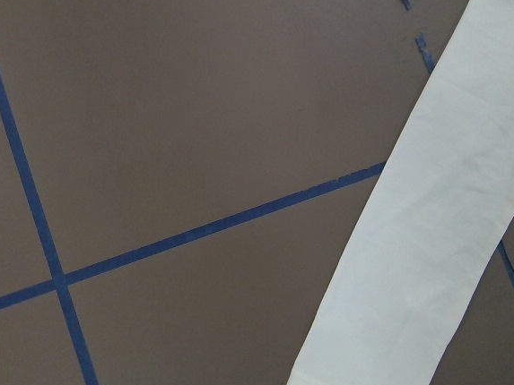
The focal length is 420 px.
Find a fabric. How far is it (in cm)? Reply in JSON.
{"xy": [459, 172], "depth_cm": 40.5}
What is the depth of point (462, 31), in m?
0.43
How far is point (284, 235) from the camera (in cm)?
38.2
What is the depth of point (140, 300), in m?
0.36
